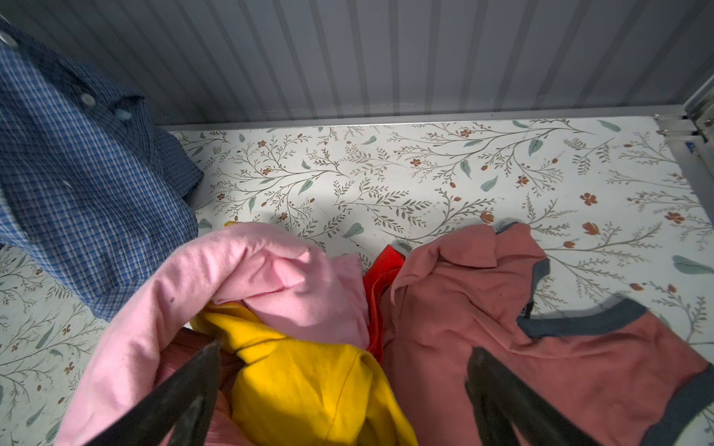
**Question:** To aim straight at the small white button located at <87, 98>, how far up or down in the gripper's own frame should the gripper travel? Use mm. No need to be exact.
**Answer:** Up 72mm

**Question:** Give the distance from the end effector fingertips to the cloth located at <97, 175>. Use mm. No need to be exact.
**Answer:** 367mm

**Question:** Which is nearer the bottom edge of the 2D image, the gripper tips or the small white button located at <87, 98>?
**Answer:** The gripper tips

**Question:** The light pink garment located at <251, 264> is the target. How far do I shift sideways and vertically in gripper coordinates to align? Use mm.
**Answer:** Left 74mm, down 36mm

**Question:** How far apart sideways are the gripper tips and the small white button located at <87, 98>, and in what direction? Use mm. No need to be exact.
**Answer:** Left 312mm

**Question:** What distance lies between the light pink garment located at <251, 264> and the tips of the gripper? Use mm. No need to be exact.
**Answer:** 134mm

